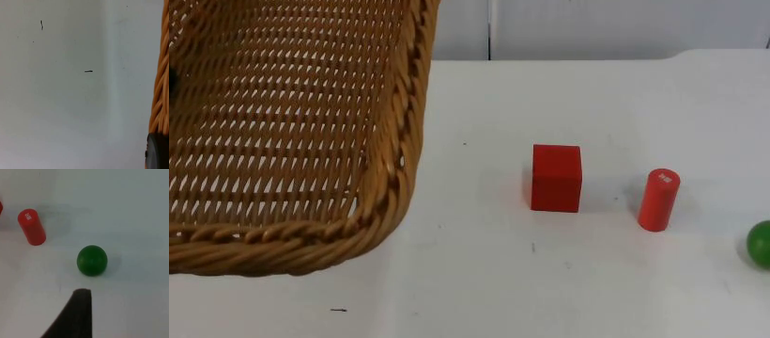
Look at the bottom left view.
required jaw opening for the green ball @ 92,260 (m): 0.04
